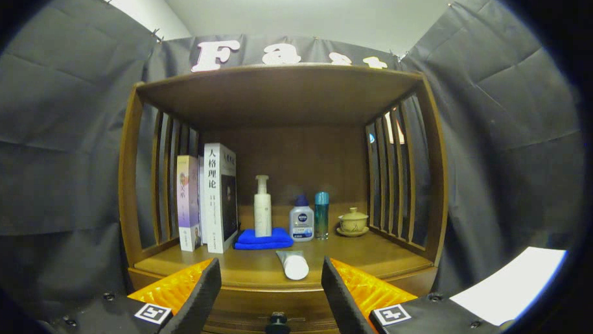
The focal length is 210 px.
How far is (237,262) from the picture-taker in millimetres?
353

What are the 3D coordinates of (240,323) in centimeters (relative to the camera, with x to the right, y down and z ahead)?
(-8.4, 28.7, 24.0)

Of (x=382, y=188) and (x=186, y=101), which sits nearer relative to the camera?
(x=186, y=101)

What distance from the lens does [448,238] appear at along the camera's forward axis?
840 mm

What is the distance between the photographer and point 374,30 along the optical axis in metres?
1.504

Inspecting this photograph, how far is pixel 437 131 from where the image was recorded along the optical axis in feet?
1.015

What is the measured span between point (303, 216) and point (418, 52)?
1.638 m

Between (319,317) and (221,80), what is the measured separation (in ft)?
1.589

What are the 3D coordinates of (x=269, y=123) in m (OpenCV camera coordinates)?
(-0.078, -0.146, 0.605)

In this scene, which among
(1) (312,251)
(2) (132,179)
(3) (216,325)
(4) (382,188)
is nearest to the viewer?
(3) (216,325)

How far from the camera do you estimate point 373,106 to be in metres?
0.476

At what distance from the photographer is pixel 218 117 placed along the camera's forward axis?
0.523m

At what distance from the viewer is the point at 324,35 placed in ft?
4.979

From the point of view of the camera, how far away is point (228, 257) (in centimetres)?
37.4

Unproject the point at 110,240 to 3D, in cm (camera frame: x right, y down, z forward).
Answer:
(-71.8, 31.9, 53.7)

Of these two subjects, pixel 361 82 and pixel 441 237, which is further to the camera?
pixel 361 82

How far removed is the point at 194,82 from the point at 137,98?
0.122 m

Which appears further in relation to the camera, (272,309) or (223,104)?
(223,104)

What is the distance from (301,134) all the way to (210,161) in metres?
0.322

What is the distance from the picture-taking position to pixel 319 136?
654 mm

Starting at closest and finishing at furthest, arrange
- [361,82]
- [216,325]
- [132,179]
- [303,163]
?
[216,325]
[132,179]
[361,82]
[303,163]

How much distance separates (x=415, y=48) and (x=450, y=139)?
2.966 feet

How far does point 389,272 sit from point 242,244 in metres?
0.311
